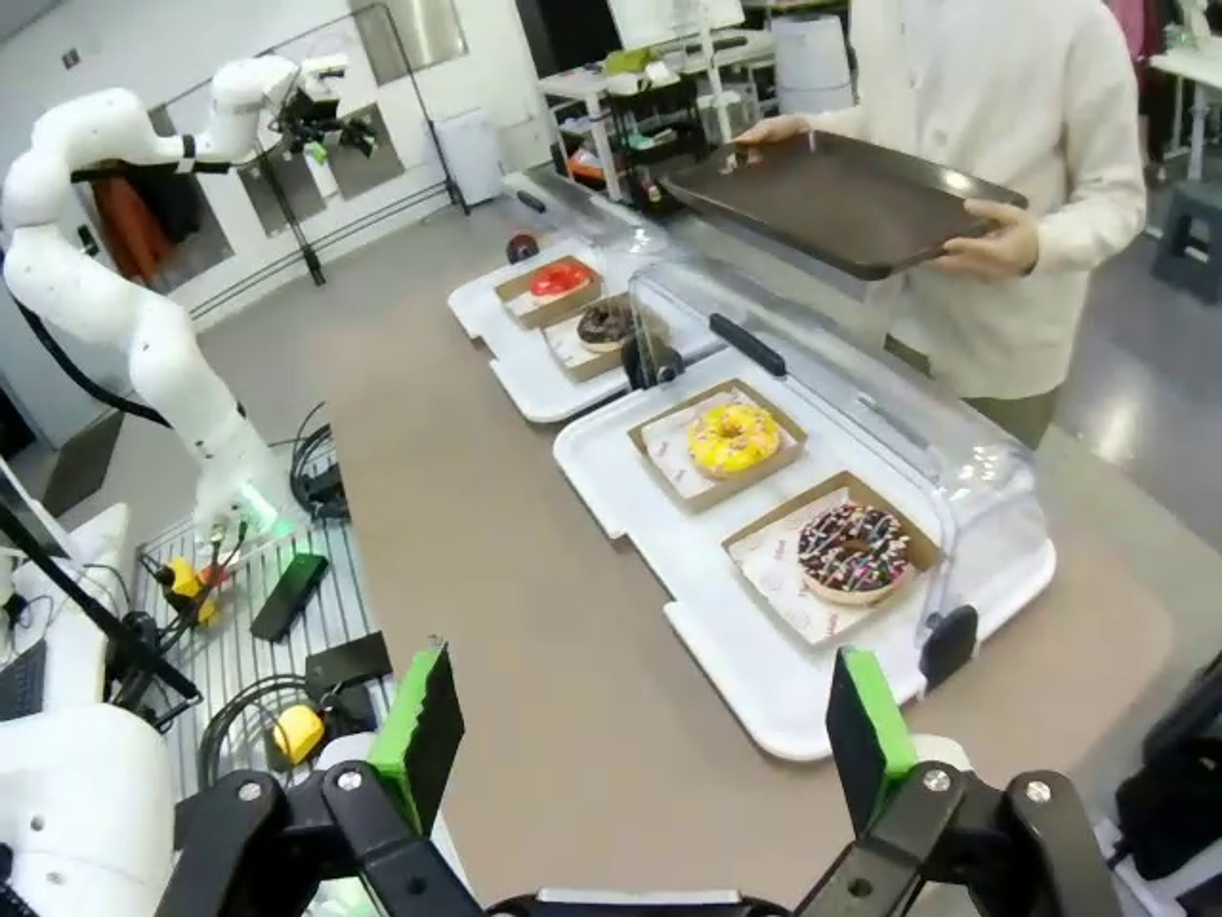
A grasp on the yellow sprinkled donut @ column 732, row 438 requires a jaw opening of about 9.0 centimeters.
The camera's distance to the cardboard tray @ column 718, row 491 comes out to 65.9 centimeters.
